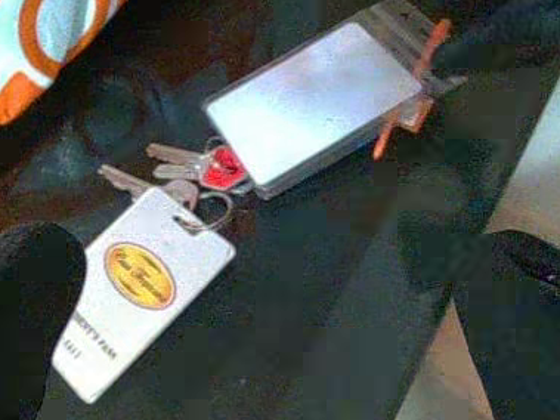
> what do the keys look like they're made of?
metal, one with a red head
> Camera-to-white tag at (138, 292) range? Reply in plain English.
The z-distance from the camera to the white tag at (138, 292) is 21.9 cm.
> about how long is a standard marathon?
about 42 kilometres
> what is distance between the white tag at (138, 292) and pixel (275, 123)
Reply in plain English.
A string stretched from the white tag at (138, 292) to pixel (275, 123) would measure 8.5 cm.
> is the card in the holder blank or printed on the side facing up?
the side facing up looks blank.
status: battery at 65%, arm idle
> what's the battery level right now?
the battery is at 65%.
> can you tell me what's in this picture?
a few keys on a ring with a white tag that has a yellow oval logo lie on a dark surface, next to a blank white card in a clear holder, with dark gripper fingers at the edges.
